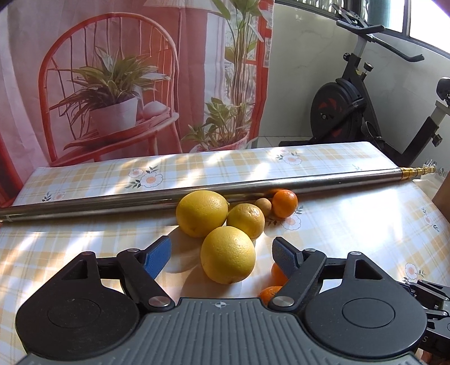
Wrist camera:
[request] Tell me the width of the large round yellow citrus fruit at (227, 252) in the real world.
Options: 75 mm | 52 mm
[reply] 52 mm
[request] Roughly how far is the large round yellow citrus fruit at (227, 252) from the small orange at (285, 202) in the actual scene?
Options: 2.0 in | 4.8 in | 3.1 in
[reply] 4.8 in
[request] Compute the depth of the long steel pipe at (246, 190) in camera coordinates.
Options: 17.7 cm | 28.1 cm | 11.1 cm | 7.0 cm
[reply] 28.1 cm
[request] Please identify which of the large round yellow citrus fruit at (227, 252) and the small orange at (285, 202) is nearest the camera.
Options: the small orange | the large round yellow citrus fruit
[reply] the large round yellow citrus fruit
